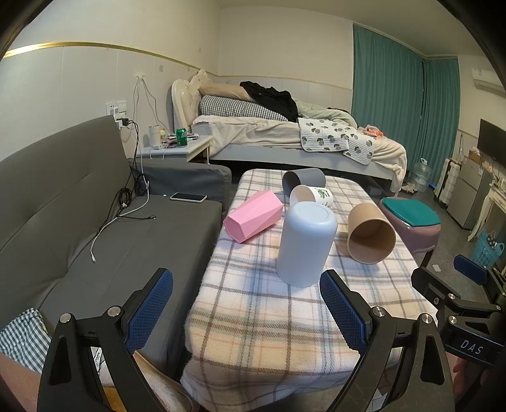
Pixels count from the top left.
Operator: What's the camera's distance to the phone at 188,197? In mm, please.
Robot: 869 mm
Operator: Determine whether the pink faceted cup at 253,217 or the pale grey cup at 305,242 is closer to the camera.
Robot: the pale grey cup
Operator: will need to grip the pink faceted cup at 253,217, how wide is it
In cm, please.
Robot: 5.8 cm
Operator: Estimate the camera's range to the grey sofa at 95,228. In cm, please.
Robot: 61.0 cm
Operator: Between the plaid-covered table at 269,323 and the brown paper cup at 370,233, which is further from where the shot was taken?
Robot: the brown paper cup
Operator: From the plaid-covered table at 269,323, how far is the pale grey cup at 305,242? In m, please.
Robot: 0.105 m
